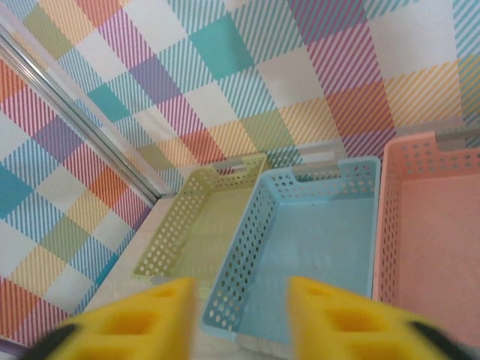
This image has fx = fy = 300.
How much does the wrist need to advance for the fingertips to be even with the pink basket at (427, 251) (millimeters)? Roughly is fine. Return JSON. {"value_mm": 236}
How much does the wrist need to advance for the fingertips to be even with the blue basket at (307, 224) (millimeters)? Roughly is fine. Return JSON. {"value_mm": 363}
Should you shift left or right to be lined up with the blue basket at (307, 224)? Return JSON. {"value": "right"}
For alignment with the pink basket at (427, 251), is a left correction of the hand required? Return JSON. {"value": false}
